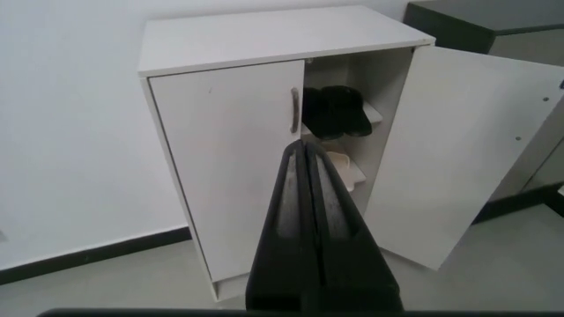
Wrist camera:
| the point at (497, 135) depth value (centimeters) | 50 |
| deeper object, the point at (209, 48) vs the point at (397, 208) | point at (397, 208) |
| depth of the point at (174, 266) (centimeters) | 91 |
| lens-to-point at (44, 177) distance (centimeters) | 69 |
